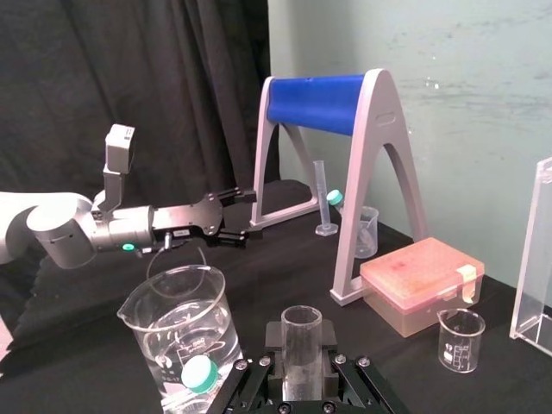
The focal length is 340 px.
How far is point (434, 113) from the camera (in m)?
0.763
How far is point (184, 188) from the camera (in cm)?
128.5
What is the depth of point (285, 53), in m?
1.291
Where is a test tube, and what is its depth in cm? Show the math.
Location: (305, 341)
Opposite edges: (282, 353), (321, 353)
Apparent size = 321 - 282 = 39 px
Actual size ≈ 1.7 cm
Distance from the camera = focal length × actual size / apparent size = 340 × 1.7 / 39 = 14.8 cm
